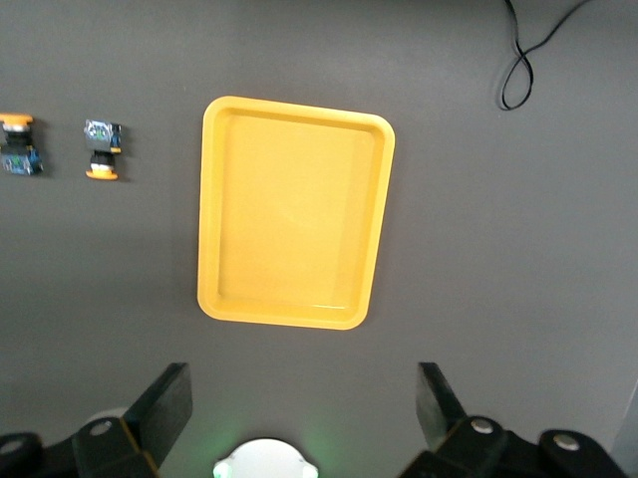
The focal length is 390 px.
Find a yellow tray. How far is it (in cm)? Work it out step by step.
Pixel: (294, 209)
Opposite edges: (276, 323), (302, 106)
Apparent size = √((302 − 276)² + (323 − 106)²) = 219 px
Real size ≈ 33.2 cm
Distance from the camera = focal length × real size ÷ apparent size = 390 × 33.2 ÷ 219 = 59.1 cm
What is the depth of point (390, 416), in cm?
70.9
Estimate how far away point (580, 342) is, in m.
0.68
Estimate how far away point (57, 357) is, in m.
0.64
